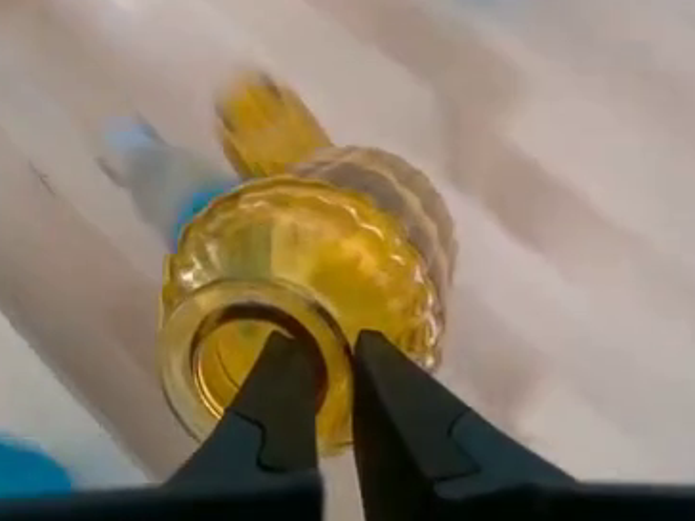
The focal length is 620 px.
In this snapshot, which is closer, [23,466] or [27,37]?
[23,466]

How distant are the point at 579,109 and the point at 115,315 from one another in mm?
354

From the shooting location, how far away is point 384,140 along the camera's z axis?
444 mm

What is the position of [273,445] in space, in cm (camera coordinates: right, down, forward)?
(-0.8, 1.9, 6.5)

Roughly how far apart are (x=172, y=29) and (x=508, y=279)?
1.058ft

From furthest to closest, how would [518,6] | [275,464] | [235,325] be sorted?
[518,6] > [235,325] > [275,464]

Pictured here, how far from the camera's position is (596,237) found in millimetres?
412

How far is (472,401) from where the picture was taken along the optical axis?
401 mm

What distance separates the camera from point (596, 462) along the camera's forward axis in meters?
0.385

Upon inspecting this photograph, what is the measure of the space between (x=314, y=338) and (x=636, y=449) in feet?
1.116

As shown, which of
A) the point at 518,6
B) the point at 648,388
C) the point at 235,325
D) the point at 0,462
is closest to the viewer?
the point at 235,325

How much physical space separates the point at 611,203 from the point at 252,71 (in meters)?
0.269

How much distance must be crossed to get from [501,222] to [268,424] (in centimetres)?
37.1

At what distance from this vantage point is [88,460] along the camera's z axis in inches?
10.90

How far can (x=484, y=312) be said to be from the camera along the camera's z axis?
1.349 feet

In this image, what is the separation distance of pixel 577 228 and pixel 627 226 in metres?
0.029

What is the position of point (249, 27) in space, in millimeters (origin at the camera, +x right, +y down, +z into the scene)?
(-77, -181, 478)

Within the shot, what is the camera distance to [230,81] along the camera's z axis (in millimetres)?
471

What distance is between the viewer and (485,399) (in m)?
0.400

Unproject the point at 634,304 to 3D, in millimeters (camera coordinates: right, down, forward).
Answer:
(175, 27, 401)

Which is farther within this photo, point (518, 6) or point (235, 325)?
point (518, 6)

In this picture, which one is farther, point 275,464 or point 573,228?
point 573,228

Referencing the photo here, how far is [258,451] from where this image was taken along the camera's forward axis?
6.3 cm
